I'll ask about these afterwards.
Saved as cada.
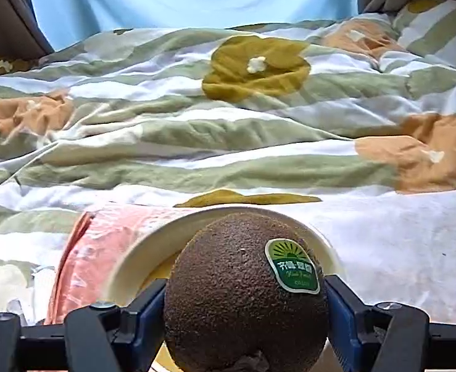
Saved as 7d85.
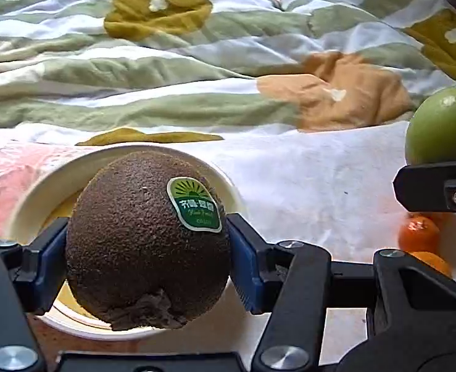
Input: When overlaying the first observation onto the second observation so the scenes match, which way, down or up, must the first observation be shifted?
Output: Up.
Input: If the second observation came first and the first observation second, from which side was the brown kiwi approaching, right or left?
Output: Left.
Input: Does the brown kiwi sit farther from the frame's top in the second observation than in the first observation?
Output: No.
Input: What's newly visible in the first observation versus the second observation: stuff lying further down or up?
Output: Up.
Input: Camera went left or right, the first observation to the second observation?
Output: Right.
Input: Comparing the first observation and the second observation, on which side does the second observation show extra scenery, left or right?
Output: Right.
